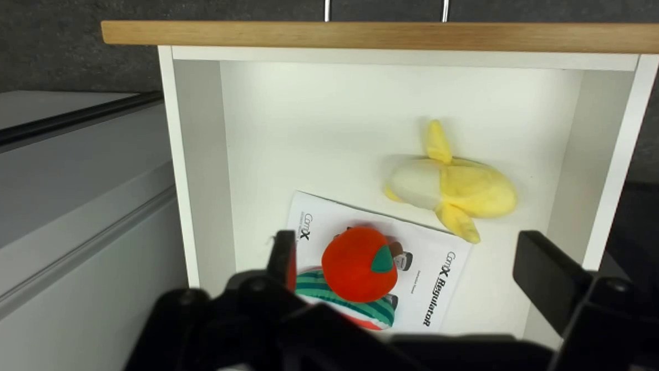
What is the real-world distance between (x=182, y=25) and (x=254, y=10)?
0.922 metres

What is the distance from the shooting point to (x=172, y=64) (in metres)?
0.371

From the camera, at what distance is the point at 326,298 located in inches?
18.34

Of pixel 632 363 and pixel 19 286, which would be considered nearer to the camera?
pixel 632 363

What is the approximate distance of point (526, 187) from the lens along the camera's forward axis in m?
0.437

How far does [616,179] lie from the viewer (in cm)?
33.6

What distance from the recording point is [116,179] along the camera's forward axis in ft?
1.666

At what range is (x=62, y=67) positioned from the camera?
4.156ft

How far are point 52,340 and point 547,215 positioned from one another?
0.533 meters

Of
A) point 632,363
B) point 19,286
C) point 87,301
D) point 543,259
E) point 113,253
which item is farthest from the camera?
point 113,253

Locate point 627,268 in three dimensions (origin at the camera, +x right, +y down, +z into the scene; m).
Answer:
(0.456, 0.127, 0.626)

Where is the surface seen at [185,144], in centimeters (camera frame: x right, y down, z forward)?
(-14.4, -4.1, 40.6)

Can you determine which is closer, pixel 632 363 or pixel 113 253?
pixel 632 363

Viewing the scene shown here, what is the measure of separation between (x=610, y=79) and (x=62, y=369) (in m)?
0.589

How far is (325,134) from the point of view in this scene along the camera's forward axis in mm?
463

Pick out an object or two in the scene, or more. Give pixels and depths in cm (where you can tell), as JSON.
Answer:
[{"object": "big orange plush", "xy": [359, 263], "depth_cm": 41.5}, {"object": "printed manual", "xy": [434, 286], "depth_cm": 49.8}, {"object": "striped watermelon", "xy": [351, 309]}, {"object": "banana", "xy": [479, 188], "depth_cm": 38.6}]

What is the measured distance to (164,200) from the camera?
1.893ft

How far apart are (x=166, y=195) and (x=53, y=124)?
0.330 metres
